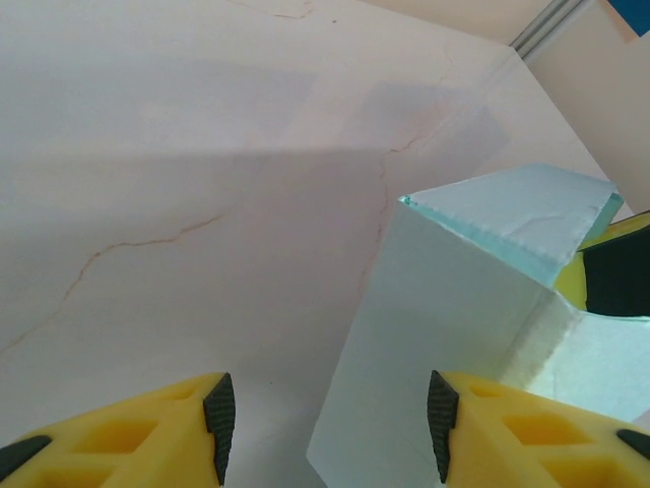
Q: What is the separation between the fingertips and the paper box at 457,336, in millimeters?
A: 33 mm.
